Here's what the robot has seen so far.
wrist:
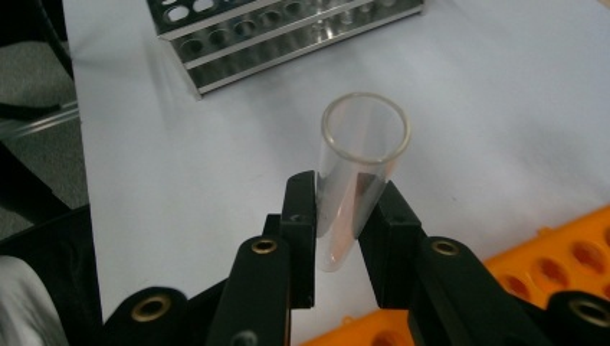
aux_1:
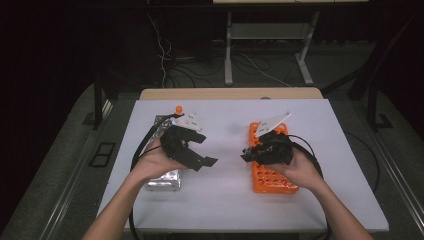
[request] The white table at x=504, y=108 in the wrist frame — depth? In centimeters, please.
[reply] About 25.8 centimetres
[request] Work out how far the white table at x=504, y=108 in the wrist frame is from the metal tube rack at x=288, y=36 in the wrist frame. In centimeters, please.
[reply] About 19.6 centimetres
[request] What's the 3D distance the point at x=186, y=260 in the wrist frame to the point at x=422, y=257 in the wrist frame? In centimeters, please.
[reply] About 19.6 centimetres
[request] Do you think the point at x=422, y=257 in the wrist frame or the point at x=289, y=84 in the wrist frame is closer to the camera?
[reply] The point at x=422, y=257 in the wrist frame
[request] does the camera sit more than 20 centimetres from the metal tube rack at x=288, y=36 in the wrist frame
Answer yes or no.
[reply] Yes
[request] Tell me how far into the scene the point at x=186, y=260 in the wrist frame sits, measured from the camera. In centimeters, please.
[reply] About 22.3 centimetres
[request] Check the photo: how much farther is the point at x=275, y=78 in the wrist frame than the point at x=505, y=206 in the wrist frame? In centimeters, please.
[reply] About 7.1 centimetres
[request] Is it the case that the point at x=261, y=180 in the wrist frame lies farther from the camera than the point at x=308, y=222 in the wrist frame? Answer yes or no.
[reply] Yes
